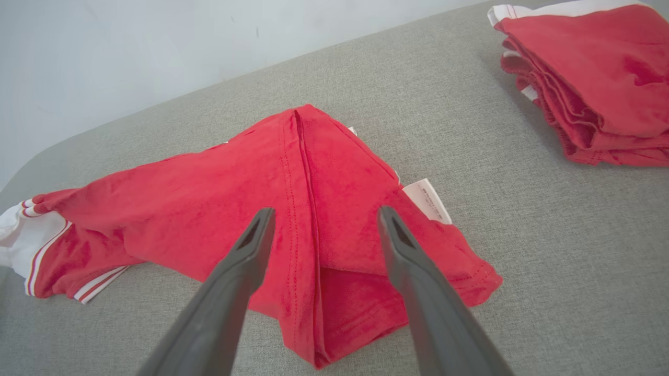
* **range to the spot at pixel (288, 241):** 17.8 centimetres
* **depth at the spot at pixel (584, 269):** 15.6 centimetres
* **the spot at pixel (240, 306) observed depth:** 7.5 centimetres
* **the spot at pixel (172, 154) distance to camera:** 31.0 centimetres
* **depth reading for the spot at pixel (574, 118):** 16.6 centimetres
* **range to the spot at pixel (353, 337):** 16.5 centimetres
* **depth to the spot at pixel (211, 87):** 40.5 centimetres
